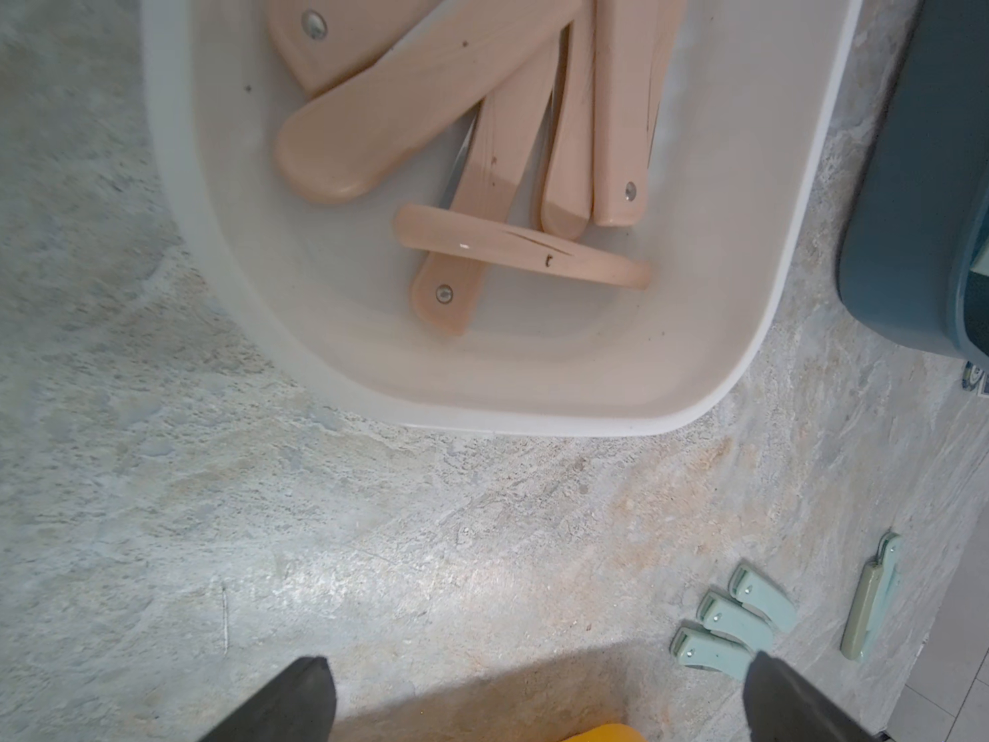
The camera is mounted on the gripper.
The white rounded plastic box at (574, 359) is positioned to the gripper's right.
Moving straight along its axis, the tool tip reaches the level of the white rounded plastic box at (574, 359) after 114 millimeters.
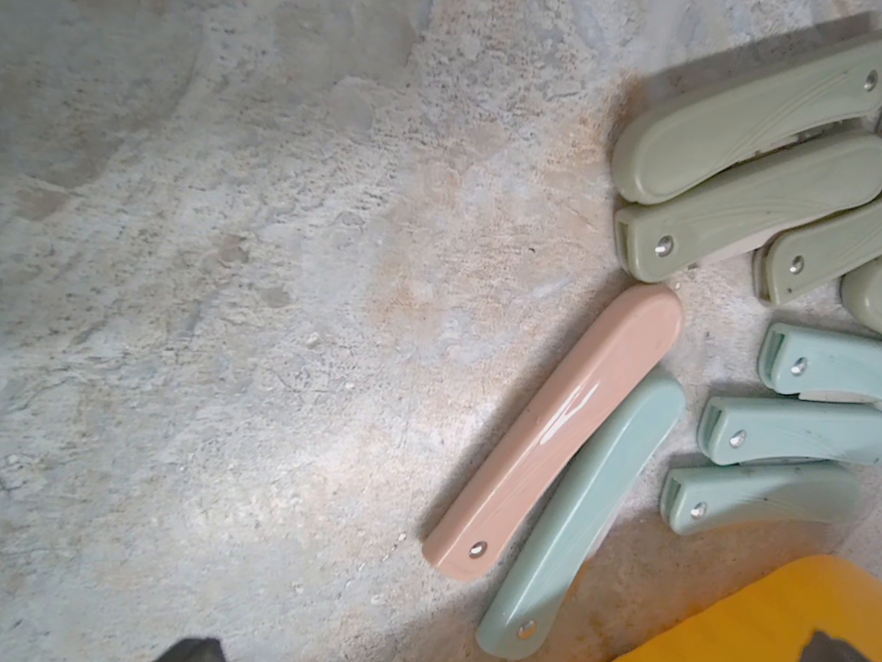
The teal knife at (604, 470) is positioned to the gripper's right.
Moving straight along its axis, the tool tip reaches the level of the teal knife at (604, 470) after 81 millimeters.
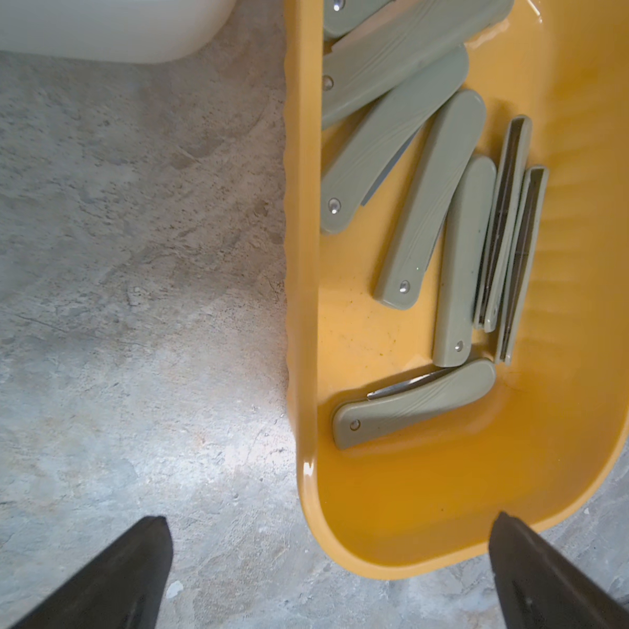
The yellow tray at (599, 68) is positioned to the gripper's right.
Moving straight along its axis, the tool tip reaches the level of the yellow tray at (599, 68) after 137 millimeters.
